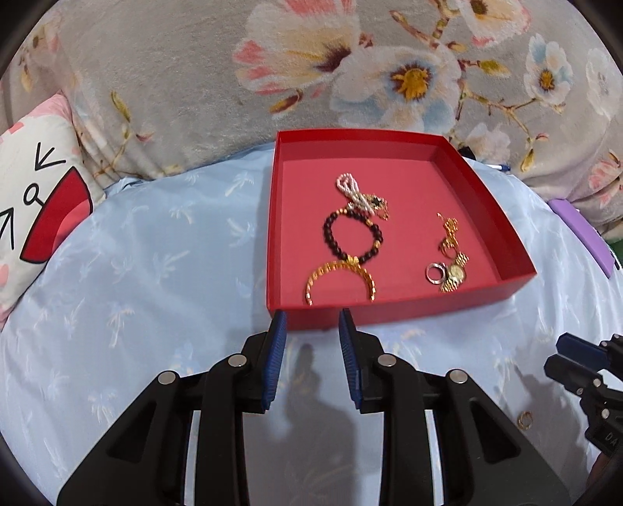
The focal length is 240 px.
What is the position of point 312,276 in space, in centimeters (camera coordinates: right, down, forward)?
(0.0, 2.1, 20.6)

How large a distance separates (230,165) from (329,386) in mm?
338

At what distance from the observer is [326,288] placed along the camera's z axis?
201mm

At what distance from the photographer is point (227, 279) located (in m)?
0.213

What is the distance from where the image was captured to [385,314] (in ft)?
0.527

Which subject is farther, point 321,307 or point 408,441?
point 321,307

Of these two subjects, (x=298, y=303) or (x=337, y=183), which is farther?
(x=337, y=183)

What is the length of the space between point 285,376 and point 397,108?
39.0 centimetres

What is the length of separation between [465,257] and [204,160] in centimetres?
42.6

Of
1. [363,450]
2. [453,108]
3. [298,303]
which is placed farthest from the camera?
[453,108]

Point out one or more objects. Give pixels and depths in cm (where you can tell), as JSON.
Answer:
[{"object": "cartoon pillow", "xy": [35, 195]}, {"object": "dark bead bracelet", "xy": [352, 238]}, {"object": "red tray", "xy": [389, 311], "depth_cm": 15.8}, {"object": "gold chain bracelet", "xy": [340, 280]}, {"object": "floral grey blanket", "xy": [195, 78], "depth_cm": 25.3}]

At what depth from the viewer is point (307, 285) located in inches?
7.92

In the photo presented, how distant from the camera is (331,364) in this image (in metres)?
0.158

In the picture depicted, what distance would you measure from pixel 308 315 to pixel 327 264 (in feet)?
0.232

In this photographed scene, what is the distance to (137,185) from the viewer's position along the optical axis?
368 millimetres

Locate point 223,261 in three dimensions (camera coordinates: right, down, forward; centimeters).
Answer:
(-8.8, 0.9, 22.7)

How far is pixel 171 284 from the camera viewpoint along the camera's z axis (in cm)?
20.5

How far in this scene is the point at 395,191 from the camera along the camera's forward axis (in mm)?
277
